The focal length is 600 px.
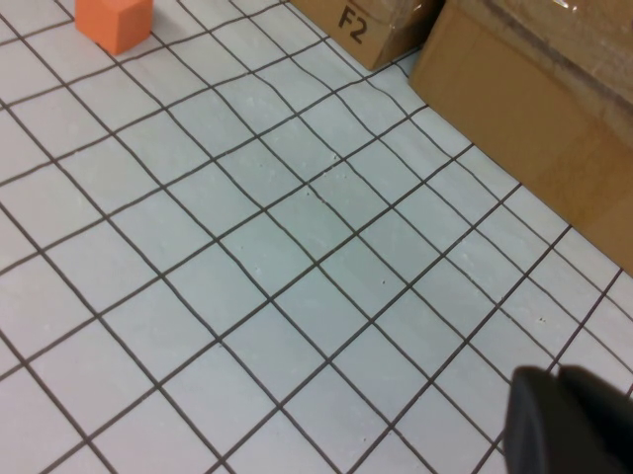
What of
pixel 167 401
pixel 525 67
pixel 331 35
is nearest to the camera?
pixel 167 401

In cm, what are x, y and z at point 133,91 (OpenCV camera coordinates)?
(-12.0, -10.5, 39.8)

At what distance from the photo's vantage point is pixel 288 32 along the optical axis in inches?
18.80

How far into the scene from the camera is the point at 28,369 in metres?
0.288

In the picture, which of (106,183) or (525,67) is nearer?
(106,183)

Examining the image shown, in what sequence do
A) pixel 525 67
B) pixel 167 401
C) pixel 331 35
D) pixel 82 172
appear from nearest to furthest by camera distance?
pixel 167 401, pixel 82 172, pixel 525 67, pixel 331 35

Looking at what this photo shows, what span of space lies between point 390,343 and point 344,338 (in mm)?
29

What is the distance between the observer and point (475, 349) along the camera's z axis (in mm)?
372

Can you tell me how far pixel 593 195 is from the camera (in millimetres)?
427

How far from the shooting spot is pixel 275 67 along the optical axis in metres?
0.452

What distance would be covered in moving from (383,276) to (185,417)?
5.94 inches

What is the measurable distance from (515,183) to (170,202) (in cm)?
26.3

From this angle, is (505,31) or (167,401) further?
(505,31)

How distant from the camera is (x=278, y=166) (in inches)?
15.85

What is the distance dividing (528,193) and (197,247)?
0.261 m

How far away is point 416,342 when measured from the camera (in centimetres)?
36.2

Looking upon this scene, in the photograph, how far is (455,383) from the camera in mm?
355

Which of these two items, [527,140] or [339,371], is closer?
[339,371]

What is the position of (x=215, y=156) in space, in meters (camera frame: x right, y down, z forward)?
(-0.065, -0.061, 0.390)

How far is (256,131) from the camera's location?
1.354 feet

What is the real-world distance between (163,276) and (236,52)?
0.652 feet

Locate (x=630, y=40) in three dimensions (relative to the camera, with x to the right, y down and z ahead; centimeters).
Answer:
(18.6, -12.4, 35.6)

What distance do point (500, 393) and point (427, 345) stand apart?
0.052 meters
